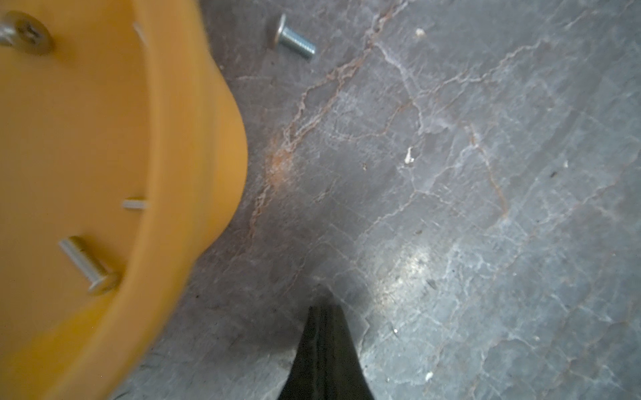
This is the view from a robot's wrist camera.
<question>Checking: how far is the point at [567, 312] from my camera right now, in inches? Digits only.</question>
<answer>4.1</answer>
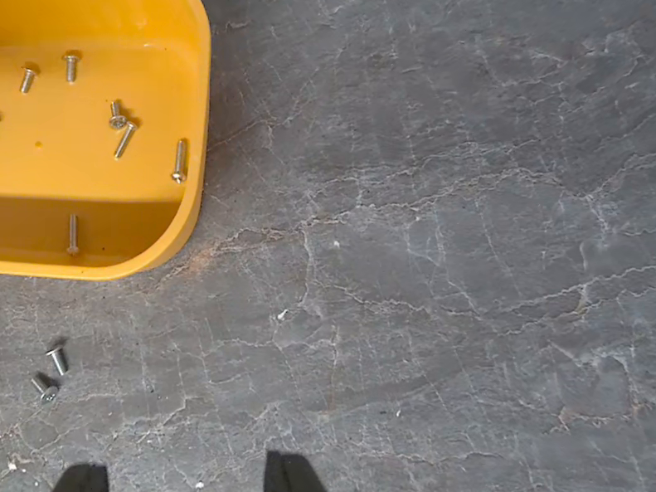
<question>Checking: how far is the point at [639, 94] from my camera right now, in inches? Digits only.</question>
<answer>13.5</answer>
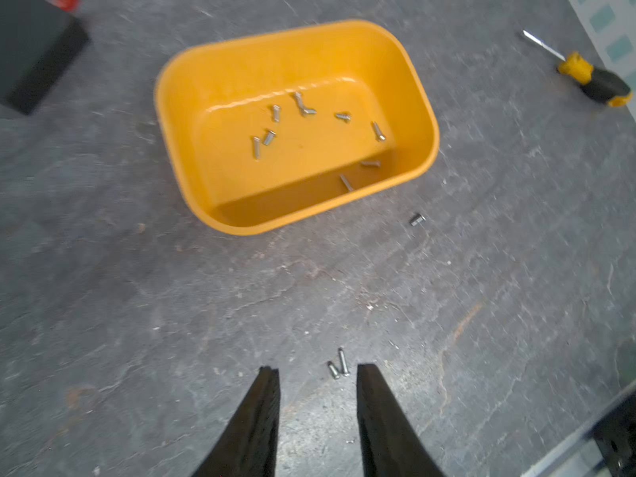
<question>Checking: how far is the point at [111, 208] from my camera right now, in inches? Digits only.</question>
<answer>9.9</answer>
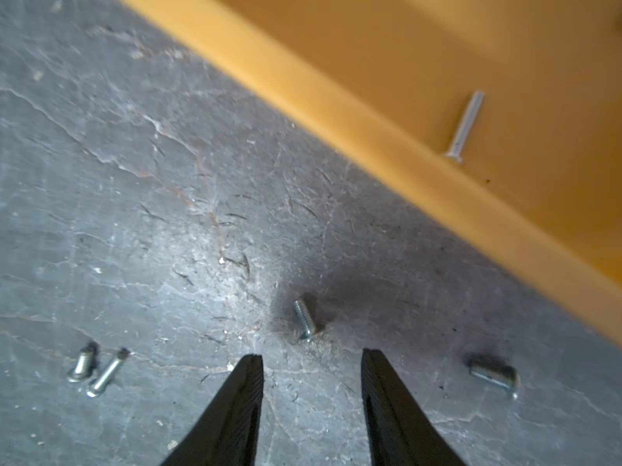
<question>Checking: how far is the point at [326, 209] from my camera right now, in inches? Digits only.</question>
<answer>4.0</answer>
